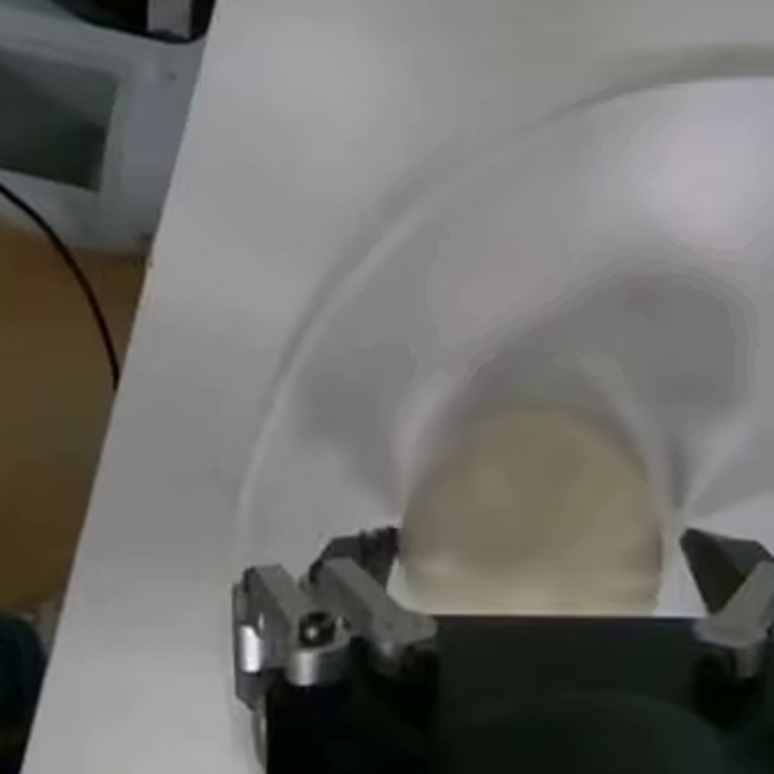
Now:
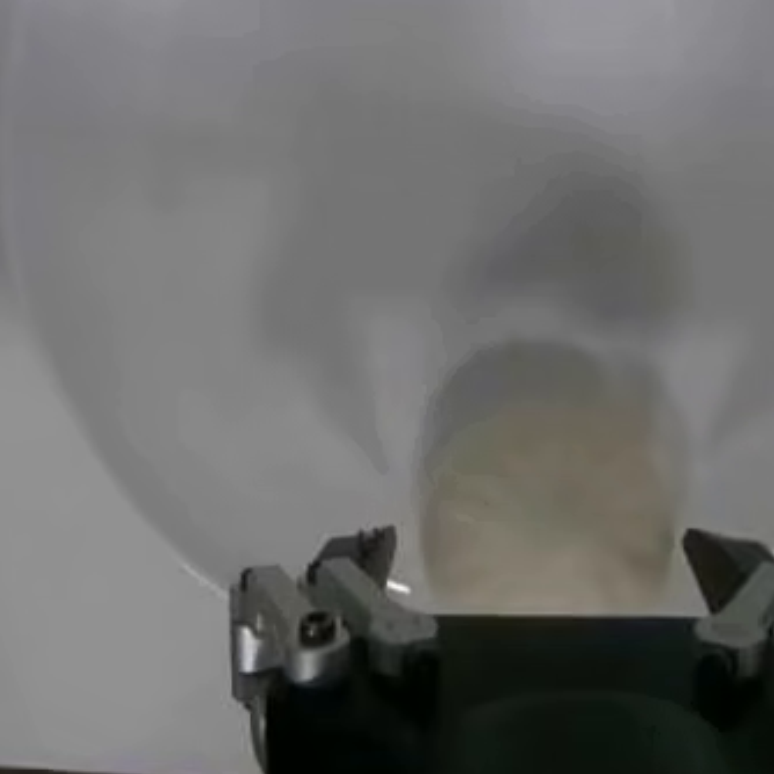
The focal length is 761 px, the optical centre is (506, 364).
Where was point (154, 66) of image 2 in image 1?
[374, 452]
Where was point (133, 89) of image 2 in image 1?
[353, 473]
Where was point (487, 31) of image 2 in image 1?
[691, 427]
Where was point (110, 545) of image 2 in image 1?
out of view
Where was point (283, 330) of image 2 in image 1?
hidden
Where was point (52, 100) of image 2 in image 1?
[281, 487]
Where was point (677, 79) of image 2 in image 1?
out of view
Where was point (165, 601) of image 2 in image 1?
out of view
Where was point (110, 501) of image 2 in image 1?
out of view
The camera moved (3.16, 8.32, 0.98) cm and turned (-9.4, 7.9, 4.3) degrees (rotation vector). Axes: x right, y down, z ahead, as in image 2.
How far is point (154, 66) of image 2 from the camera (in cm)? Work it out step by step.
Same point in image 1: (374, 452)
Lens distortion: small
Corrected for the turn = (374, 452) rotated by (9.4, -7.9, -4.3) degrees = (266, 341)
Disparity in y = 341 - 66 = 275 px
Pixels from centre = 341 - 364 = -23 px
Depth = (focal length * move down - pixels from centre * move ahead) / disparity = (761 * 8.32 - (-23) * 0.98) / 275 = (6331.52 - (-22.54)) / 275 = 6354.06 / 275 = 23.1 cm
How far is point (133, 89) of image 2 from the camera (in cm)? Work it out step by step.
Same point in image 1: (353, 473)
Lens distortion: small
Corrected for the turn = (353, 473) rotated by (9.4, -7.9, -4.3) degrees = (247, 364)
Disparity in y = 364 - 89 = 275 px
Pixels from centre = 364 - 364 = 0 px
Depth = (focal length * move down - pixels from centre * move ahead) / disparity = (761 * 8.32 - 0 * 0.98) / 275 = (6331.52 - 0) / 275 = 6331.52 / 275 = 23.0 cm
